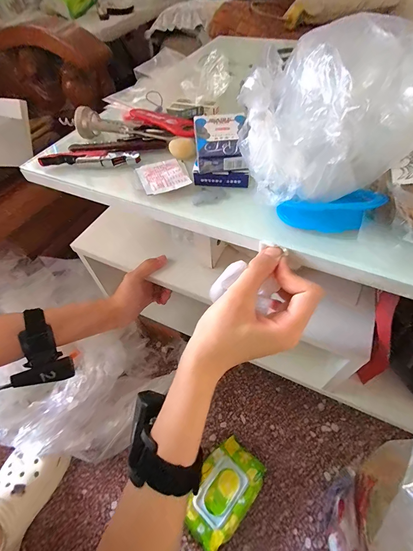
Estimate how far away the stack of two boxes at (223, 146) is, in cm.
29.9
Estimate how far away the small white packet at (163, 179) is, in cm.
30.3
